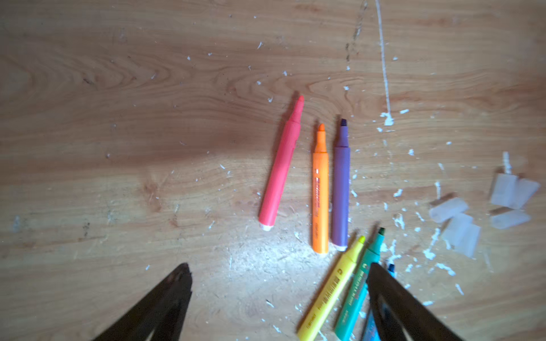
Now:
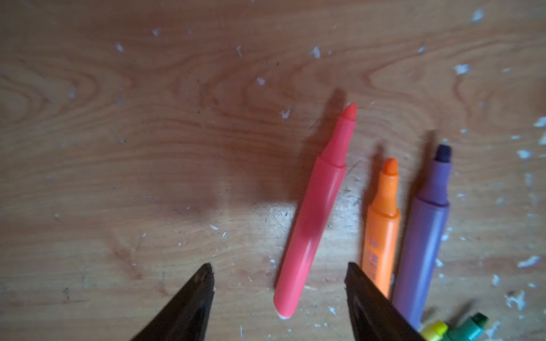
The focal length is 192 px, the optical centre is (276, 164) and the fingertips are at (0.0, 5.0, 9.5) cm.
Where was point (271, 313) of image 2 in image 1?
[254, 241]
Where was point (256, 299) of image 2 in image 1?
[245, 227]
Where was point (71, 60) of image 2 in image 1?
[158, 60]
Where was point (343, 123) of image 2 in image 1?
[298, 102]
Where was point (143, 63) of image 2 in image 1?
[199, 66]
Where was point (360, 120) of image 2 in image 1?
[306, 106]
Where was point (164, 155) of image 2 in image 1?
[199, 116]
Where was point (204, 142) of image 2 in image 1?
[225, 111]
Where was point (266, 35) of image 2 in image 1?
[263, 63]
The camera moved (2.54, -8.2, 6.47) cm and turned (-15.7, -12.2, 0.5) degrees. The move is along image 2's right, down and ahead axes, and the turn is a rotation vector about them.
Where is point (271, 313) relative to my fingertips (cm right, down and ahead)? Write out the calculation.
Same point in image 1: (254, 241)
Lens distortion: small
Without the rotation = (254, 241) rotated by (15.7, 12.2, -0.5) degrees = (296, 184)
Parallax in y = 184 - 313 = -129 px
Pixels from centre = 184 - 164 = 20 px
Depth = (focal length × move down - pixels from centre × move ahead) / parallax = (192 × (-8.2) - 20 × 6.47) / (-129) = (-1574.4 - 129.4) / (-129) = -1703.8 / (-129) = 13.2 cm
Right of the camera ≈ -0.4 cm
Down from the camera ≈ 9.6 cm
Offset = (right, down, depth) - fingertips = (-0.4, 9.6, 13.2) - (0.0, 5.0, 9.5) = (-0.4, 4.6, 3.7) cm
Would closing now pinch that exact spot? no
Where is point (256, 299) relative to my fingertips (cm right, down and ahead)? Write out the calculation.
Same point in image 1: (245, 227)
Lens distortion: small
Without the rotation = (245, 227) rotated by (15.7, 12.2, -0.5) degrees = (287, 172)
Parallax in y = 172 - 299 = -127 px
Pixels from centre = 172 - 164 = 8 px
Depth = (focal length × move down - pixels from centre × move ahead) / parallax = (192 × (-8.2) - 8 × 6.47) / (-127) = (-1574.4 - 51.76) / (-127) = -1626.16 / (-127) = 12.8 cm
Right of the camera ≈ -1.3 cm
Down from the camera ≈ 8.4 cm
Offset = (right, down, depth) - fingertips = (-1.3, 8.4, 12.8) - (0.0, 5.0, 9.5) = (-1.3, 3.4, 3.3) cm
Would closing now pinch that exact spot? no
